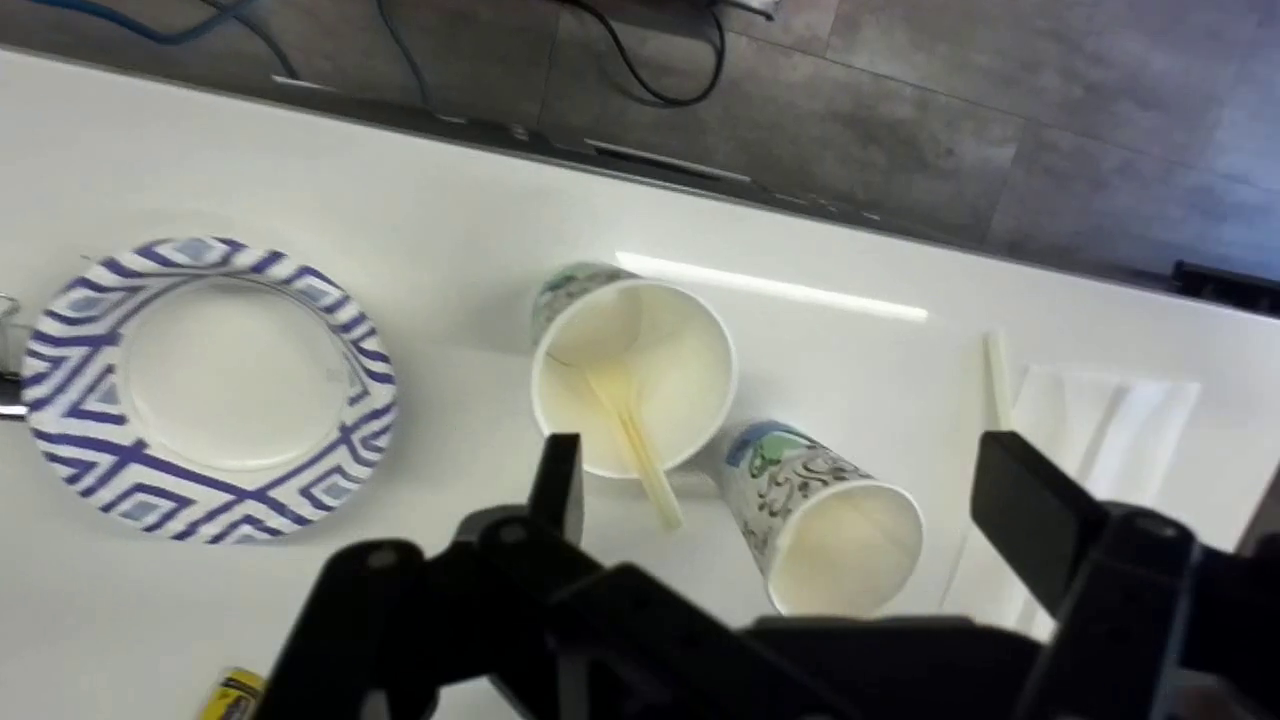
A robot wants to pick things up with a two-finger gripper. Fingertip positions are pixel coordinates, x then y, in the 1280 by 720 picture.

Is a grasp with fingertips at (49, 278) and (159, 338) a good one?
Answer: Yes

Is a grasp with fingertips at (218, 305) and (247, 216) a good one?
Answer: Yes

